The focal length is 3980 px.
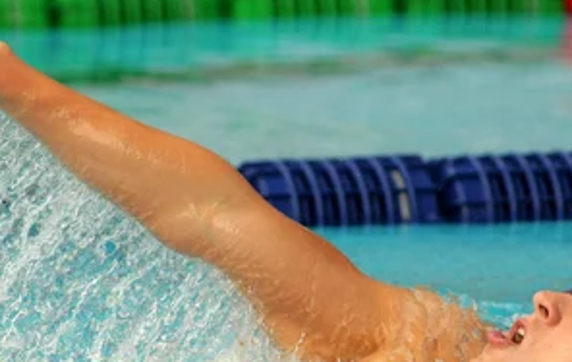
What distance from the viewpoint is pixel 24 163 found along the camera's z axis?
6.80 metres

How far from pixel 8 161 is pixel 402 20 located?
890cm

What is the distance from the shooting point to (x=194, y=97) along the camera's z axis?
12657mm

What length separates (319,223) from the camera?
10016 mm

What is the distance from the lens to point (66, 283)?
24.9 ft

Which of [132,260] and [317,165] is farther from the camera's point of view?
[317,165]

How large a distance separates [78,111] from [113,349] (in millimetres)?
1627

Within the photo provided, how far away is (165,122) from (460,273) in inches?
96.7

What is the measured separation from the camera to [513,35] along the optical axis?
49.9ft

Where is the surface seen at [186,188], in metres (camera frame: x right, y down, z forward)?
(-0.15, 0.01, 6.07)

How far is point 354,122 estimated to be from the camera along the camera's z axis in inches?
475

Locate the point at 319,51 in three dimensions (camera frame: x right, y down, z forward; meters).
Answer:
(0.12, -0.47, 14.41)

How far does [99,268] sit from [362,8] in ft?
26.6

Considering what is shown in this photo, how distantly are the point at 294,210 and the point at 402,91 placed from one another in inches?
123

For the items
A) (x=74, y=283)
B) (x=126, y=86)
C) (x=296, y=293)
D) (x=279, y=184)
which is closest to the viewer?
(x=296, y=293)

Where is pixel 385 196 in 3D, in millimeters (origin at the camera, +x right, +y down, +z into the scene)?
(255, 40, 10182)

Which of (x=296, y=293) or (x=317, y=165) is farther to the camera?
(x=317, y=165)

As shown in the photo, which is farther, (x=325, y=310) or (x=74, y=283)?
(x=74, y=283)

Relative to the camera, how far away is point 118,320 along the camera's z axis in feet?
24.5

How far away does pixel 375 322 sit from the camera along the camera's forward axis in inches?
256

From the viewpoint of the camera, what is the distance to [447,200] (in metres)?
10.3

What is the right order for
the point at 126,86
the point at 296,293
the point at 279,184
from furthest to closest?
1. the point at 126,86
2. the point at 279,184
3. the point at 296,293

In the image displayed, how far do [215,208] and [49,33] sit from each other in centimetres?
855
